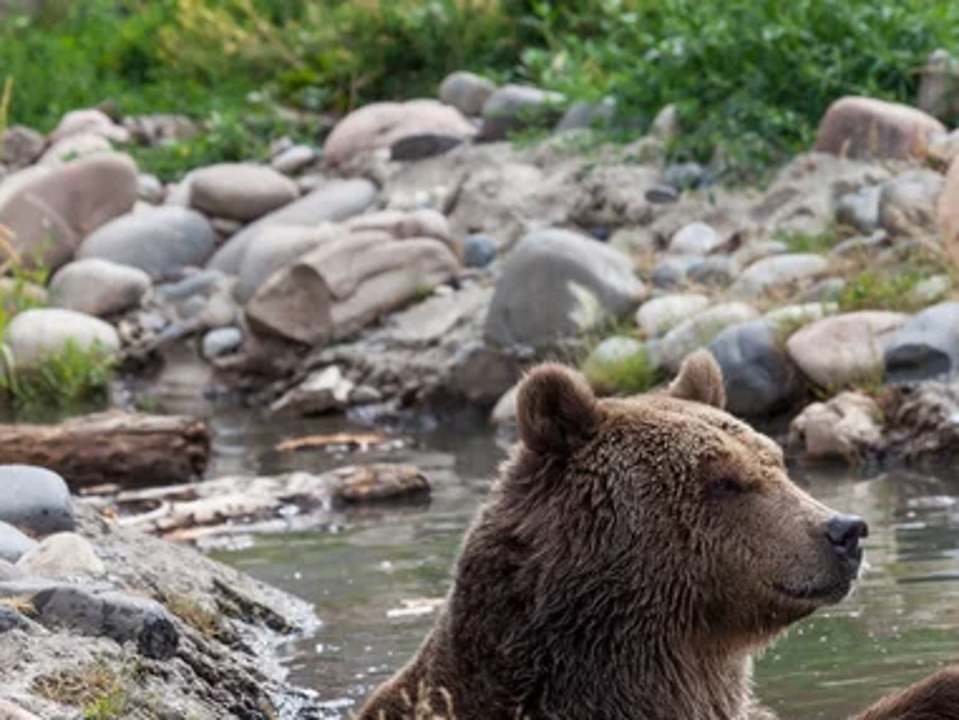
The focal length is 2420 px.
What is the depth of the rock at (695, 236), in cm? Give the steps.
Opposite edges: (670, 238), (723, 238)
True span ≈ 37.4 cm
Span in pixels = 723 - 670 = 53 px
Depth = focal length * true span / span in pixels = 2420 * 37.4 / 53 = 1707.7 cm
